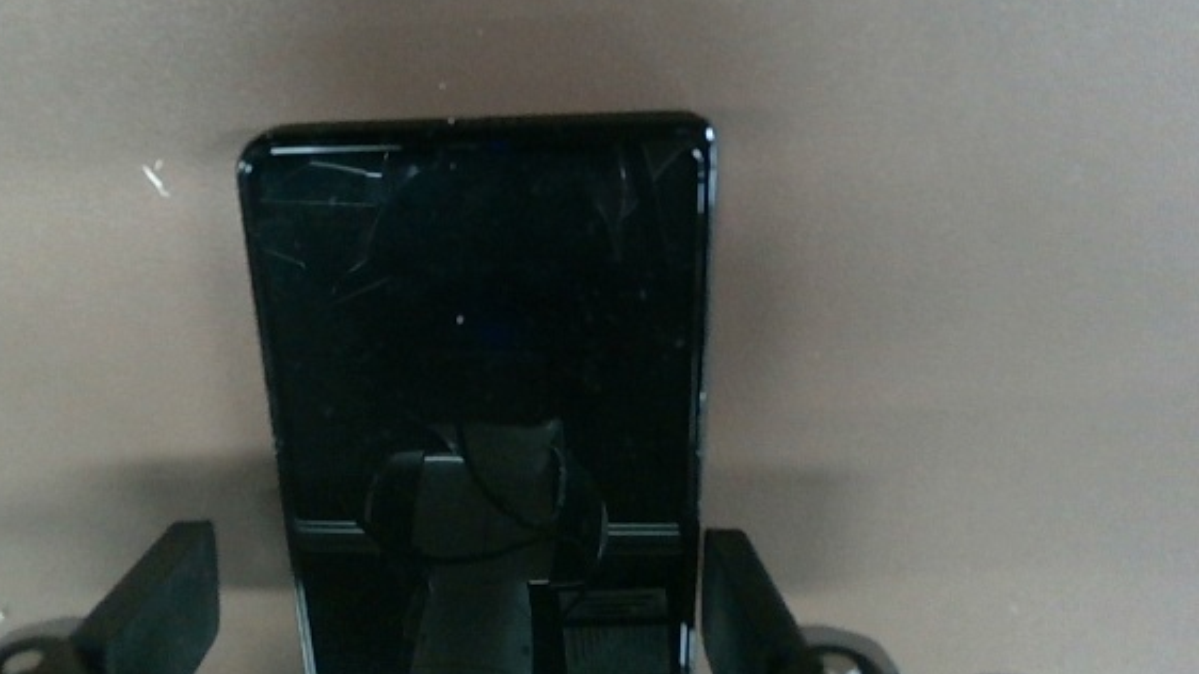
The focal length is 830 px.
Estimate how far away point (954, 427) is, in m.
0.149
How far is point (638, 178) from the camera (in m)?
0.119
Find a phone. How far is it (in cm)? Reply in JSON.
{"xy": [481, 286], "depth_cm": 12.3}
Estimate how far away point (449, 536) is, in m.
0.135
